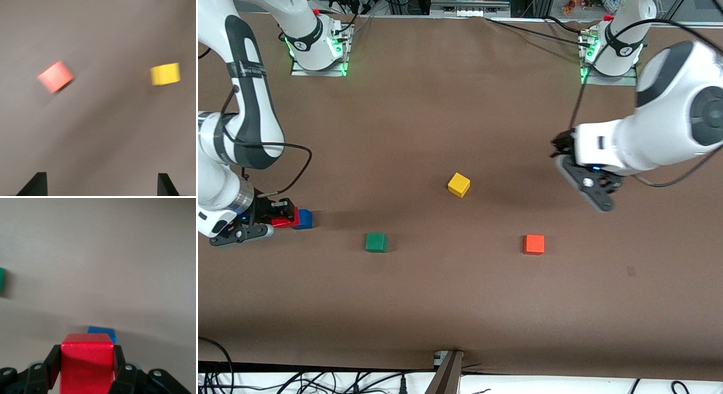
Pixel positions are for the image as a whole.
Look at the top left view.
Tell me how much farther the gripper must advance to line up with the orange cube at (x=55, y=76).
Roughly 10.2 inches.
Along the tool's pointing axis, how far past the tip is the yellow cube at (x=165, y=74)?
Roughly 14.0 inches.
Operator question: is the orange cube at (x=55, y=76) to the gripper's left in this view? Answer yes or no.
Yes.
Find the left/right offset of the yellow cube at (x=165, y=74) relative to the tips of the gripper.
Right: 5.7 inches.
